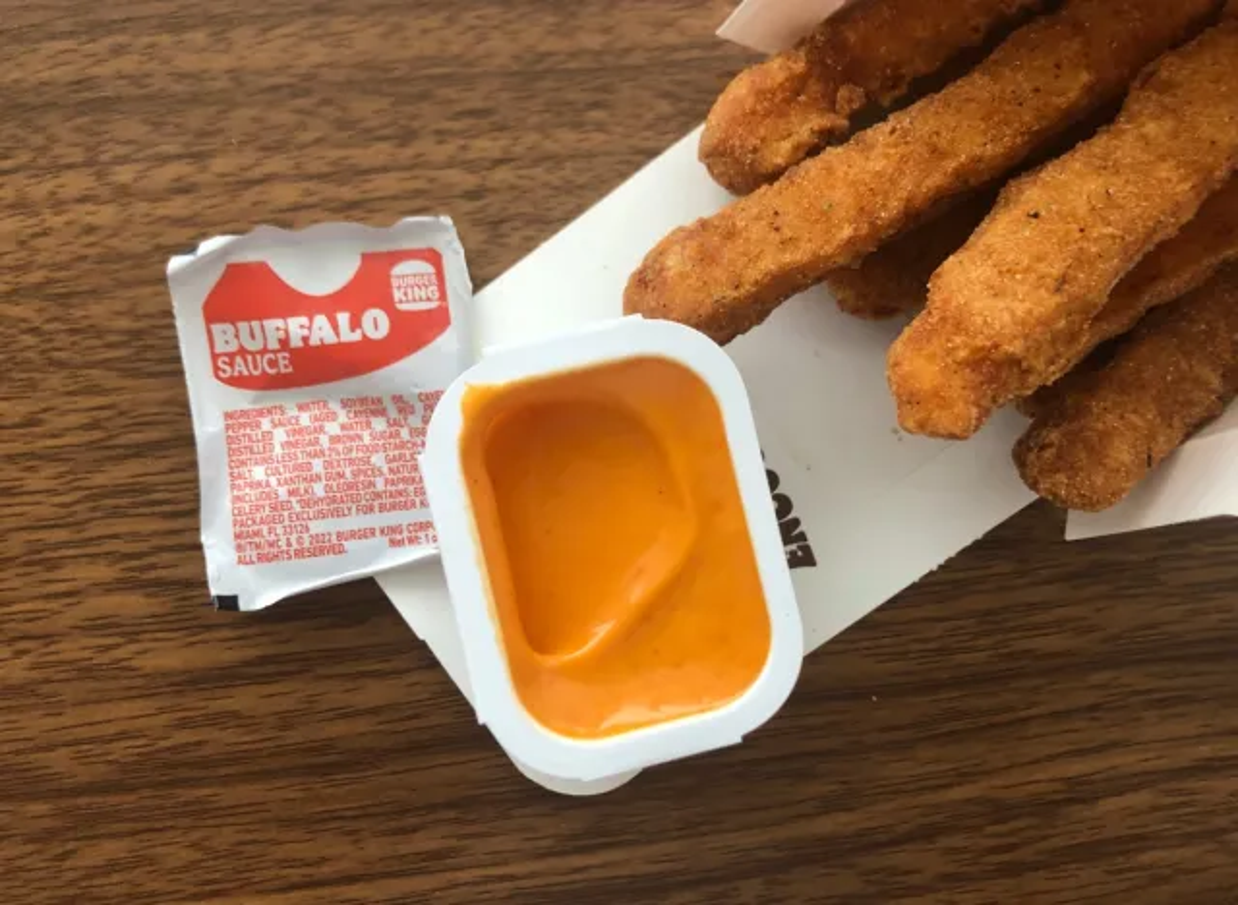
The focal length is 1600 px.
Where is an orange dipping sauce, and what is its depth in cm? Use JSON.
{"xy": [616, 544], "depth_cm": 23.5}
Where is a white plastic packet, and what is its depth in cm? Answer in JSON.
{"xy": [316, 395], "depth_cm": 25.6}
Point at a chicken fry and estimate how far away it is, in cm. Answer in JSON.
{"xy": [933, 244], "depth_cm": 24.5}
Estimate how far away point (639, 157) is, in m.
0.26
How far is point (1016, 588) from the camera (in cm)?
26.2
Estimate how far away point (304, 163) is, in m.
0.26
